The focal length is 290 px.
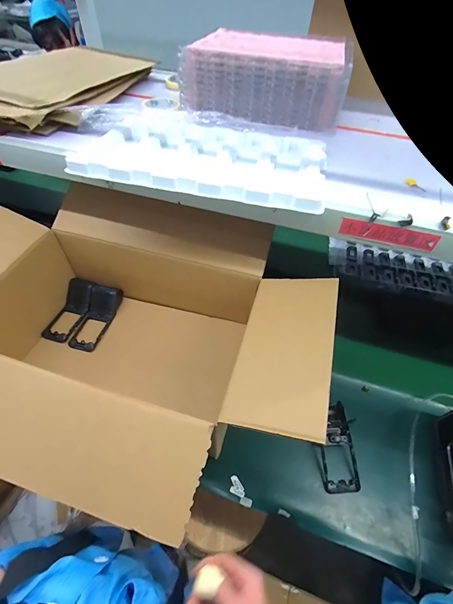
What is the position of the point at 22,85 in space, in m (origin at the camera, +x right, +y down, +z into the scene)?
(-0.460, -0.488, 0.662)

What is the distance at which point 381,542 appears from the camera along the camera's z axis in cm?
57.9

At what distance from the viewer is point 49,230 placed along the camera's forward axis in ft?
2.292

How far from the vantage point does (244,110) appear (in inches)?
26.26

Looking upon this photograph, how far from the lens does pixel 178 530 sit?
0.392 meters

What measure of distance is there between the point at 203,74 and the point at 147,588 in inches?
35.07

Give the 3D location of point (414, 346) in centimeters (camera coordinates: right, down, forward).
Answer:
(61.1, 14.6, 95.5)

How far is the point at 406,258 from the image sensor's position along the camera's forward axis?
40.90 inches

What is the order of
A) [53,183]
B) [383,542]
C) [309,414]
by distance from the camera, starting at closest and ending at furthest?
[309,414]
[383,542]
[53,183]

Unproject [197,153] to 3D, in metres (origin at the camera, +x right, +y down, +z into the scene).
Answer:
(-0.055, -0.288, 0.568)

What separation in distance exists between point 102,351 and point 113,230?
300mm

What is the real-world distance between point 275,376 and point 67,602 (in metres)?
0.364

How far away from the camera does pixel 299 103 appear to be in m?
0.636

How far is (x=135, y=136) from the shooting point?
60.3 centimetres

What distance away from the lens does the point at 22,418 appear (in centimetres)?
46.5

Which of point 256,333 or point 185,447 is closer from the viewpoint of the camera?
point 185,447

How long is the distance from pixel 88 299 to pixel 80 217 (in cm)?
21.9

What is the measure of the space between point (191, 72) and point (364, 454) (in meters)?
0.946

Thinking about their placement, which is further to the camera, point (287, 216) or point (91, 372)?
point (91, 372)

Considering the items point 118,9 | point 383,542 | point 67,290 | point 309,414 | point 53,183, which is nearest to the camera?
point 309,414

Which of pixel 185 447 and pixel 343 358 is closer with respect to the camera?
pixel 185 447

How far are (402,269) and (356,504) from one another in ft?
2.444

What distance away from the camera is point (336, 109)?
24.86 inches
